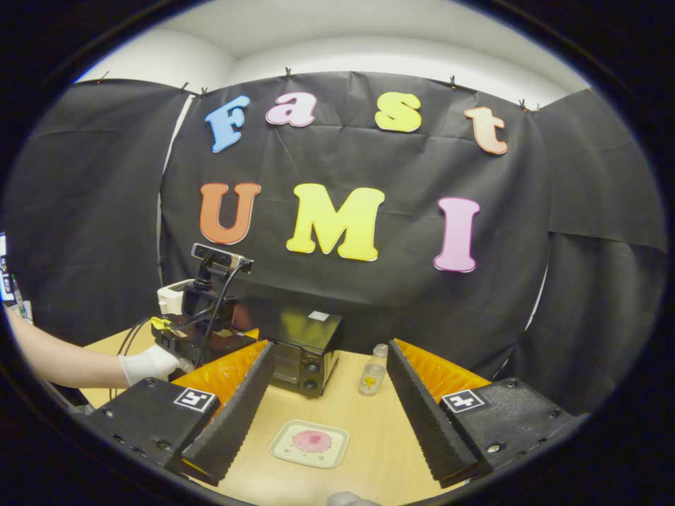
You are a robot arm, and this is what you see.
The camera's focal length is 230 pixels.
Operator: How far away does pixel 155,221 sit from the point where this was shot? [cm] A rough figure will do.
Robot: Estimated at 92 centimetres.
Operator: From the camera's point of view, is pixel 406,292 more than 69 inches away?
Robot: Nope
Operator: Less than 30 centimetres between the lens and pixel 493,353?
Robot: Nope
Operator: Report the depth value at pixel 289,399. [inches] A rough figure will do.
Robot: 18 inches.
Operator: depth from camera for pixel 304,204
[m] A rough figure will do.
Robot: 0.83 metres or so.
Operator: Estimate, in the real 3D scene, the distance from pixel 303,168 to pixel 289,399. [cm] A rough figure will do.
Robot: 88 centimetres
